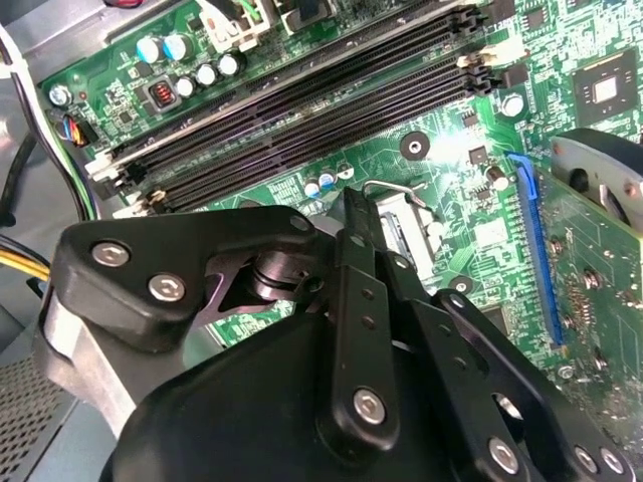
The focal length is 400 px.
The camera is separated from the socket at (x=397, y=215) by 170 millimetres.
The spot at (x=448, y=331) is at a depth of 96 millimetres.
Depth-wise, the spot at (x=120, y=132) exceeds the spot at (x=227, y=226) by 61 millimetres.
